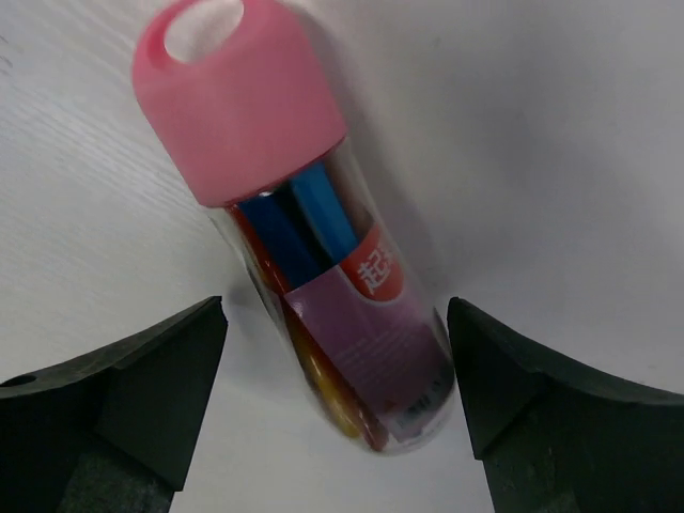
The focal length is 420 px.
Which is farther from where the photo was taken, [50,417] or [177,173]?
[177,173]

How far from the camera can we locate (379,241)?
112mm

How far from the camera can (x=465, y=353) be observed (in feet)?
0.41

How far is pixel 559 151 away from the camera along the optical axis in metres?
0.13

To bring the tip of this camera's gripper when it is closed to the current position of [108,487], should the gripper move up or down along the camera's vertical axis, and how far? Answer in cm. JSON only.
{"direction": "down", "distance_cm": 2.6}

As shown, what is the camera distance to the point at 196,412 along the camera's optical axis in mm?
122

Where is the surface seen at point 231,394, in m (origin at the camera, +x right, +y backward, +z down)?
(-0.052, -0.181, 0.061)

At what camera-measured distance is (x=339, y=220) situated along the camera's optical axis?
0.339 feet

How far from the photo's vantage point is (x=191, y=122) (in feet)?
0.29

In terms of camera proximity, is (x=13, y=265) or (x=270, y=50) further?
(x=13, y=265)

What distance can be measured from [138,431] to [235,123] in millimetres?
69

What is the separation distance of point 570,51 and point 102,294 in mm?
175

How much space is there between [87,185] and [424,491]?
0.21 m

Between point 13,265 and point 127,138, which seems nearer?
point 127,138

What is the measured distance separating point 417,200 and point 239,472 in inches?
6.48

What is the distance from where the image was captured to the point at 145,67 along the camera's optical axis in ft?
0.30

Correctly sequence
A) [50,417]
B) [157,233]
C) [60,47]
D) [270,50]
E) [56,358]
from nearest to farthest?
[50,417]
[270,50]
[60,47]
[157,233]
[56,358]

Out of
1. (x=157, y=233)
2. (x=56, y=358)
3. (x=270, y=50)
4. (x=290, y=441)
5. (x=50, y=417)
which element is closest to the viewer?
(x=50, y=417)

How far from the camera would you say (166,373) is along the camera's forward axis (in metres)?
0.10

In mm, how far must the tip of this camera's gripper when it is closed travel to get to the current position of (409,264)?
31

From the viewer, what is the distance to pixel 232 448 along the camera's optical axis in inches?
7.82

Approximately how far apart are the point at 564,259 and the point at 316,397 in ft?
0.33

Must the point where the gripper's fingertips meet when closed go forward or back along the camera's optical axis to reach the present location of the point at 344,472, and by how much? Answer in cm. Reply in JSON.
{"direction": "forward", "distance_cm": 6.0}

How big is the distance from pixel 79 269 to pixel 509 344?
14.6 cm

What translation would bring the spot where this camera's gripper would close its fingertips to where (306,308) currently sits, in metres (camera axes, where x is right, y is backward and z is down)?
(-0.006, 0.041, -0.005)

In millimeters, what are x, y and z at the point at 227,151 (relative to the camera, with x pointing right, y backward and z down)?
(-26, -89, -22)

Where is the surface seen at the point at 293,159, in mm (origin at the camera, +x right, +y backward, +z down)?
(-13, -91, -20)
